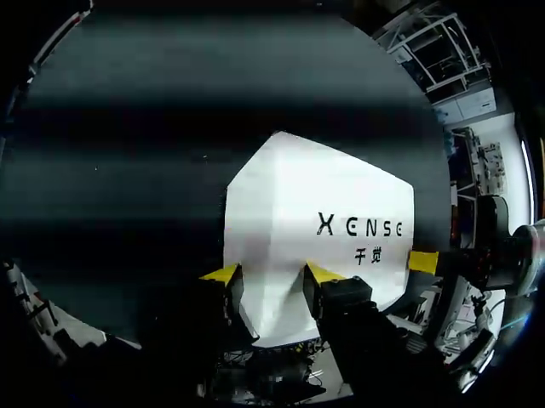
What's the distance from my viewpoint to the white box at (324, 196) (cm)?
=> Depth: 12.0 centimeters.
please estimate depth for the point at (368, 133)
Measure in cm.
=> 20.9 centimeters.
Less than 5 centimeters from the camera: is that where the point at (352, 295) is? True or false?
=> false
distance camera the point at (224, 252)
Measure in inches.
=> I'd say 4.3 inches.
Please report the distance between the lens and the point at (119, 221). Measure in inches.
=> Approximately 4.0 inches.
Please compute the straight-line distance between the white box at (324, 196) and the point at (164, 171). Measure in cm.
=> Around 12.0 centimeters, point to point.
